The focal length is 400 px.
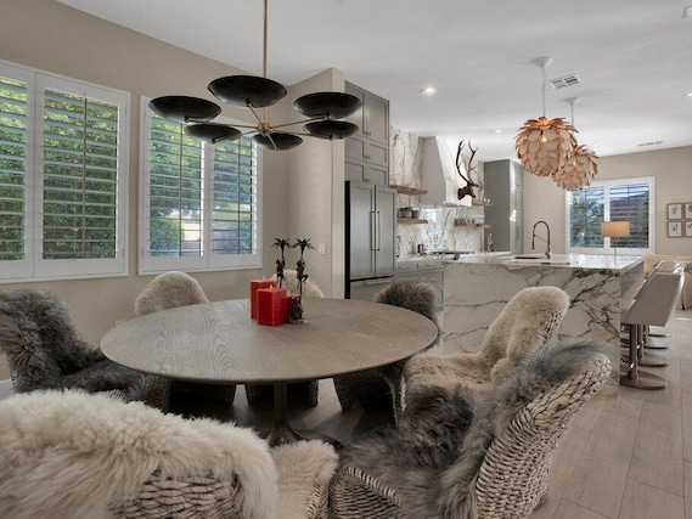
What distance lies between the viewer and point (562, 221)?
875cm

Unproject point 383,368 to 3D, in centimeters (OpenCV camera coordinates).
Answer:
(21, 60, 218)

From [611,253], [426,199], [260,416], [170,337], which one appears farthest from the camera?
[611,253]

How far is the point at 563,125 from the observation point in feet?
11.7

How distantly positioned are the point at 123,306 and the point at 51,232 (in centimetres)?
80

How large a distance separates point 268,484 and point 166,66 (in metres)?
3.96

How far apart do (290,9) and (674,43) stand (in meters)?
3.49

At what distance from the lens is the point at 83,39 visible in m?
3.10

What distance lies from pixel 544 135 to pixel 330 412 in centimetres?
294

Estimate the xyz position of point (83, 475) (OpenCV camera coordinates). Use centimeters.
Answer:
(-33, 27, 49)

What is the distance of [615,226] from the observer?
239 inches

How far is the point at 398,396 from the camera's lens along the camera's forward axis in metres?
2.11

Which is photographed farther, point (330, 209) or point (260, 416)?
point (330, 209)

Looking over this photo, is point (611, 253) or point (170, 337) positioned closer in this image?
point (170, 337)

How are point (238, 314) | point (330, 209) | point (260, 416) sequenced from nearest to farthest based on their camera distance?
point (238, 314) < point (260, 416) < point (330, 209)

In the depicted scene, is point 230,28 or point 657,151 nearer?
point 230,28

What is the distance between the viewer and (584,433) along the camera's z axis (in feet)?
7.89

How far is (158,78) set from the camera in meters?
3.56

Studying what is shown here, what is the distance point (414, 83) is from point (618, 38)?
195cm

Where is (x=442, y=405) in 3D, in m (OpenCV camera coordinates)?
(0.33, 0.50, 1.36)

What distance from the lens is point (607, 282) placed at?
3003 mm

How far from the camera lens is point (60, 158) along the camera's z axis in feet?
9.65

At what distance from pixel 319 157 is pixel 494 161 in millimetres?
5800
